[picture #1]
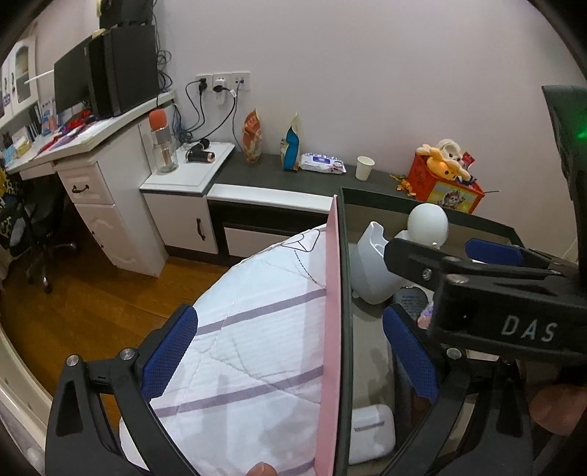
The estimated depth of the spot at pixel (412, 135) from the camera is 32.7 inches.
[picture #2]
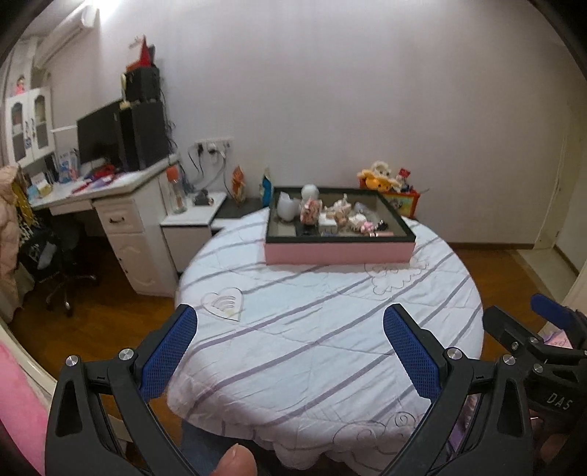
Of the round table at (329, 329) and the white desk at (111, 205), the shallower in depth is the round table.
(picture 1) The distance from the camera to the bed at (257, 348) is 6.2 inches.
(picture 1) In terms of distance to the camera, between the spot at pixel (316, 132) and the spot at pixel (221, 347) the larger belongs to the spot at pixel (316, 132).
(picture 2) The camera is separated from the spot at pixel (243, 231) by 19.3 inches.
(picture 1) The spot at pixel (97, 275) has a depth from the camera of 36.4 inches.
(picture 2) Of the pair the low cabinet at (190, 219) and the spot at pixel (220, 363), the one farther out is the low cabinet at (190, 219).
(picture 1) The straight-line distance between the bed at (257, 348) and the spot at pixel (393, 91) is 39.1 inches.
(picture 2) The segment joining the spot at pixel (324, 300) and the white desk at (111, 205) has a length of 42.8 inches.
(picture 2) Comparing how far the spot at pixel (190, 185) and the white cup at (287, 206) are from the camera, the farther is the spot at pixel (190, 185).
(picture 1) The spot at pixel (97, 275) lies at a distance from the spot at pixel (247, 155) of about 41.8 inches.
